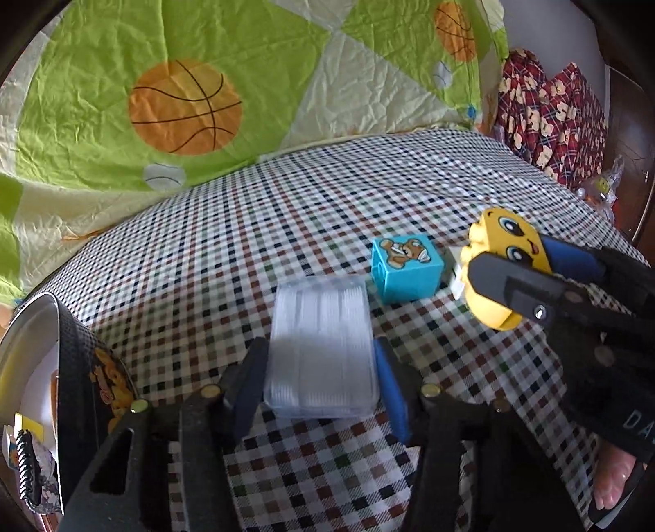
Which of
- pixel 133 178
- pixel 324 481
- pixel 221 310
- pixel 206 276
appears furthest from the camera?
pixel 133 178

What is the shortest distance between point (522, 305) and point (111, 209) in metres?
0.48

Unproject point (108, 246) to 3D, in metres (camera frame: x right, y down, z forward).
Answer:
(-0.313, -0.050, 0.270)

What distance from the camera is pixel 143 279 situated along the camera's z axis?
8.14 inches

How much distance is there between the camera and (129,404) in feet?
0.35

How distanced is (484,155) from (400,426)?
0.47 meters

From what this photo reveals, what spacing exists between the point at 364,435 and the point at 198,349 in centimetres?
11.7

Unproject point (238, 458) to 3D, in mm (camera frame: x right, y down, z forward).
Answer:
(-42, 93, 100)

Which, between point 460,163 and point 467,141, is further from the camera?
point 467,141

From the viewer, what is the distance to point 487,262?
0.08 m

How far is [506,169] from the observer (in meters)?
0.31

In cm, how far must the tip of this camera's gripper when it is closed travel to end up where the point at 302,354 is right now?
1.7

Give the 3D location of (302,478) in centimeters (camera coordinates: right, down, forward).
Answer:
(-0.9, 9.6, 9.3)

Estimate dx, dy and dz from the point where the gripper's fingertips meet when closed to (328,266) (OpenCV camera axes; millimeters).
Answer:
(6, -45, 59)

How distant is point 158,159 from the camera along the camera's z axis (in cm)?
27.4

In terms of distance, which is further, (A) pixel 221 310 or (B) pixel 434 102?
(B) pixel 434 102

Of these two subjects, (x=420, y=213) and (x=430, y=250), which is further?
(x=420, y=213)

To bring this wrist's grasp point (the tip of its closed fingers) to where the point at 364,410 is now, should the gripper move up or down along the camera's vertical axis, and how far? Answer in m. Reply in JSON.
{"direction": "down", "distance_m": 0.024}

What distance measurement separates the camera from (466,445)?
0.09m

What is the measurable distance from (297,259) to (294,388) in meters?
0.11

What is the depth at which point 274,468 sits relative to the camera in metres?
0.10

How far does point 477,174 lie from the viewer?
29.1 centimetres

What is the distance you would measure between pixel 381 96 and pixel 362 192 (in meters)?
0.25

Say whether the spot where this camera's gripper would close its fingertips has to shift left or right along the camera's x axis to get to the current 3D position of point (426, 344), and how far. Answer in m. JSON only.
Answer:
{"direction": "right", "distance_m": 0.063}

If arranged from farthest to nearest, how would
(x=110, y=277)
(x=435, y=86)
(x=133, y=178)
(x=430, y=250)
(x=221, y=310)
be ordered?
(x=435, y=86), (x=133, y=178), (x=110, y=277), (x=221, y=310), (x=430, y=250)

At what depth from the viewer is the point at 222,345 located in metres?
0.15

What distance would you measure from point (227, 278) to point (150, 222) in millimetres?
205
